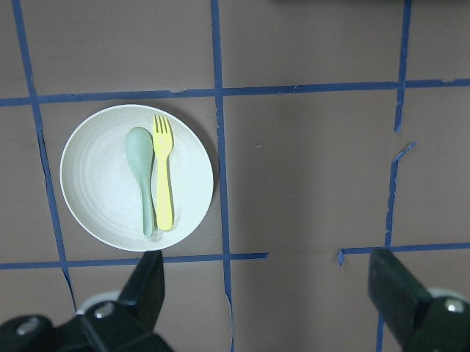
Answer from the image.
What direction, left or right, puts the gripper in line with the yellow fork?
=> It's left for the yellow fork.
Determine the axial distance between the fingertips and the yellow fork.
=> 29.9 centimetres from the fingertips.
